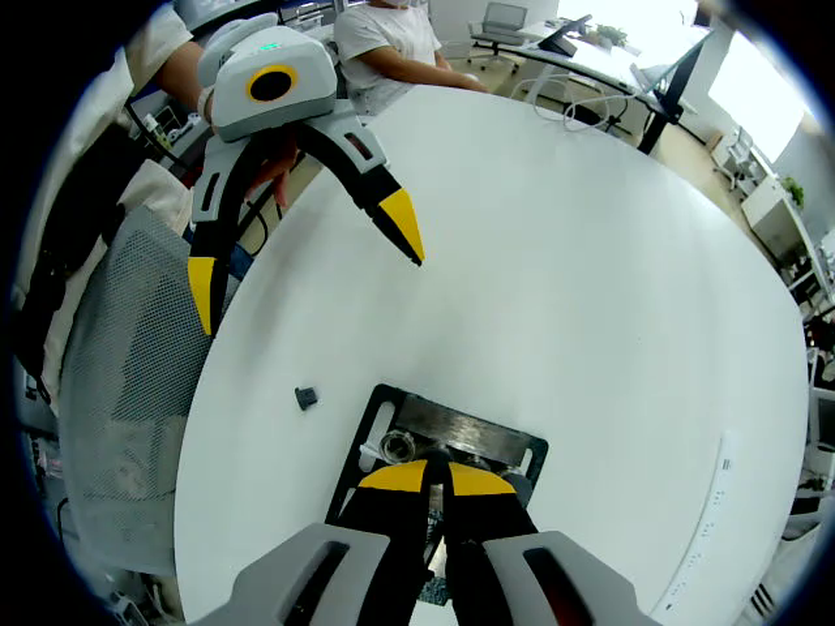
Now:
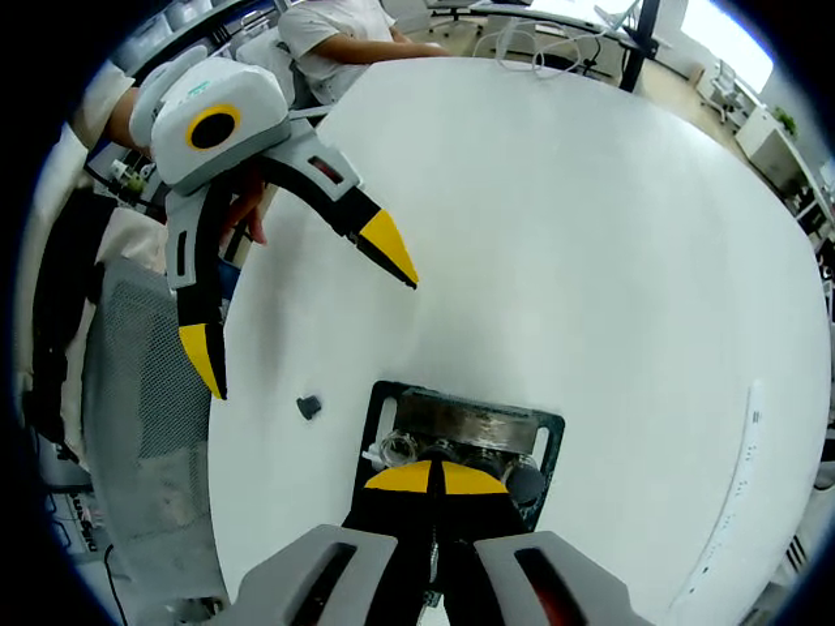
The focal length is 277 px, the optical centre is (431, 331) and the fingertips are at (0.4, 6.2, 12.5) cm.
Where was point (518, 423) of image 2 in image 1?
[511, 436]
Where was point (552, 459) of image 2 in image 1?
[533, 478]
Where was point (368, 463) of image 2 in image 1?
[356, 463]
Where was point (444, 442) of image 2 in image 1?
[441, 445]
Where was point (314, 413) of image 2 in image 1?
[310, 405]
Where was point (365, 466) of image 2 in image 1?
[353, 466]
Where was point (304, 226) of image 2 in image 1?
[320, 220]
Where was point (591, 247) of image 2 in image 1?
[591, 287]
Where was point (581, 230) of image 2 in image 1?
[584, 270]
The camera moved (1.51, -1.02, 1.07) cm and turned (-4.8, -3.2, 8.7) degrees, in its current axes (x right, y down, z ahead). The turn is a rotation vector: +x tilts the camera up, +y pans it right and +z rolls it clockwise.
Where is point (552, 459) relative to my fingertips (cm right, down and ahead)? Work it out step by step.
Same point in image 1: (533, 478)
Lens distortion: noticeable, but triangulation still works here
With the camera's turn undone = (533, 478) rotated by (4.8, 3.2, -8.7) degrees = (566, 435)
Disparity in y = 435 - 459 = -24 px
Pixels from centre = 435 - 331 = 104 px
Depth = (focal length * move down - pixels from centre * move ahead) / disparity = (277 * (-1.02) - 104 * 1.07) / (-24) = (-282.54 - 111.28) / (-24) = -393.82 / (-24) = 16.4 cm
Right of the camera ≈ 8.3 cm
Down from the camera ≈ 8.9 cm
From the fingertips = (right, down, depth) - fingertips = (8.3, 8.9, 16.4) - (0.4, 6.2, 12.5) = (7.9, 2.7, 3.9) cm
Between the fingers? no
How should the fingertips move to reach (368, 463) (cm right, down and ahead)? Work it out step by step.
Same point in image 1: (356, 463)
Lens distortion: noticeable, but triangulation still works here
With the camera's turn undone = (356, 463) rotated by (4.8, 3.2, -8.7) degrees = (393, 442)
Disparity in x = 393 - 368 = 25 px
Pixels from centre = 393 - 431 = -38 px
Depth = (focal length * move right - pixels from centre * move ahead) / disparity = (277 * 1.51 - (-38) * 1.07) / 25 = (418.27 - (-40.66)) / 25 = 458.93 / 25 = 18.4 cm
Right of the camera ≈ -4.7 cm
Down from the camera ≈ 9.8 cm
From the fingertips = (right, down, depth) - fingertips = (-4.7, 9.8, 18.4) - (0.4, 6.2, 12.5) = (-5.1, 3.6, 5.9) cm
Between the fingers? no
